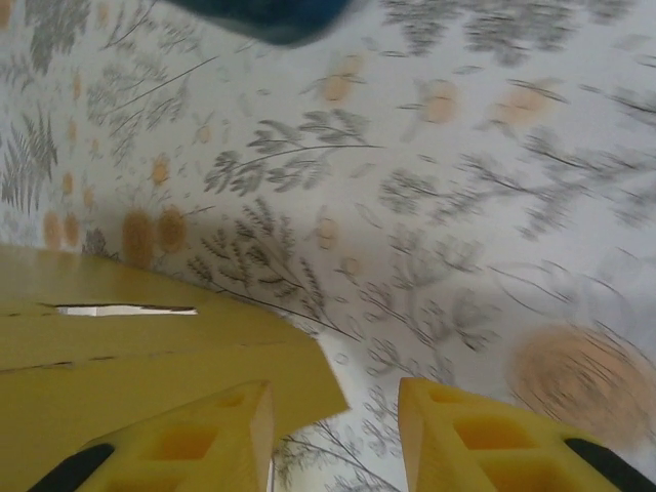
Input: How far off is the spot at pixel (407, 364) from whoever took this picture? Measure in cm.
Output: 15.7 centimetres
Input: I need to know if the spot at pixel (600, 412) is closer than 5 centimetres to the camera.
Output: no
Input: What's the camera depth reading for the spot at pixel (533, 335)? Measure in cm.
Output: 13.0 centimetres
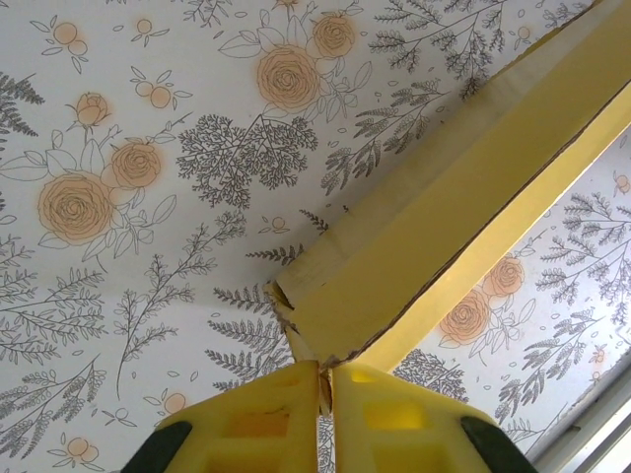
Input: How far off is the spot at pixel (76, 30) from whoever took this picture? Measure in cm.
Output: 21.8 centimetres
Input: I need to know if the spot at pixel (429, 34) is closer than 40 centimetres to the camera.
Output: yes
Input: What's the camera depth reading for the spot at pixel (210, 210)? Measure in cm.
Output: 23.3 centimetres
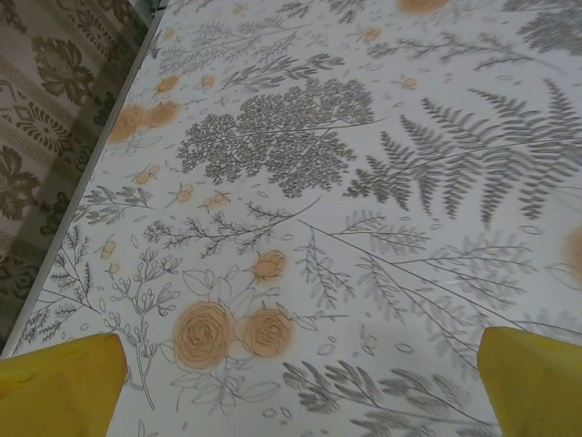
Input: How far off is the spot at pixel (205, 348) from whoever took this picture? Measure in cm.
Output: 20.4 centimetres
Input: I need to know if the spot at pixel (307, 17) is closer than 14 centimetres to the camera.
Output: no
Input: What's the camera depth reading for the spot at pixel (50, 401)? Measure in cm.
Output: 6.9 centimetres
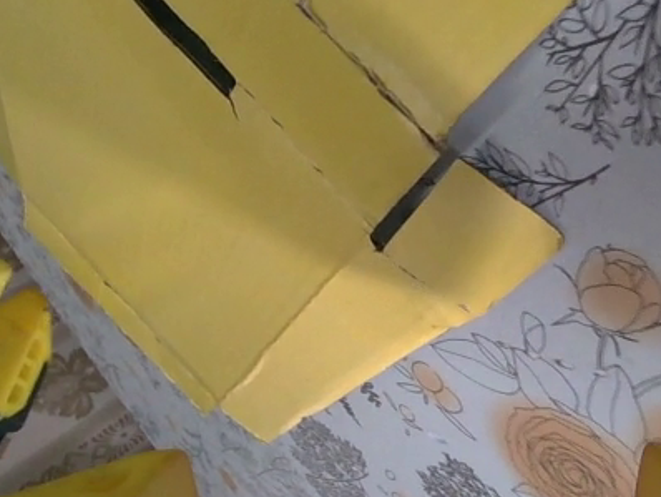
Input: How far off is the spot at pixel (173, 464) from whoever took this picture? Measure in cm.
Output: 9.0 centimetres
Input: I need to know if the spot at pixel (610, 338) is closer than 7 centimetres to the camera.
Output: no
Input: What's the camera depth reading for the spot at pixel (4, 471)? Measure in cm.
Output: 61.5 centimetres
